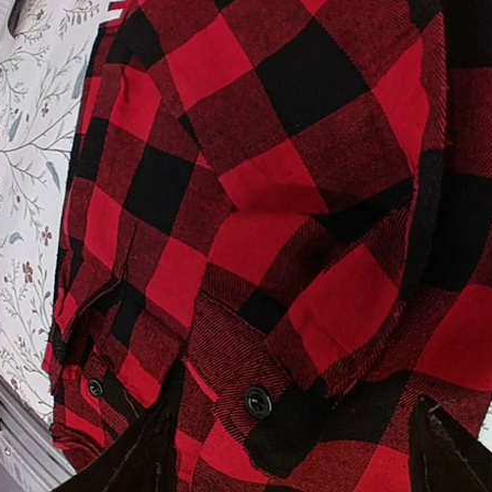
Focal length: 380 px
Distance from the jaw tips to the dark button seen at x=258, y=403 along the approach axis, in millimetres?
19 mm
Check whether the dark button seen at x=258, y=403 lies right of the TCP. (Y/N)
N
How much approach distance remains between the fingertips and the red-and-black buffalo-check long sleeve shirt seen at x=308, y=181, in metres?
0.079 m
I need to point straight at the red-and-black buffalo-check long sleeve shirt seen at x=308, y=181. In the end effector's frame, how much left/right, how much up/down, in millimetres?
right by 8 mm and up by 40 mm
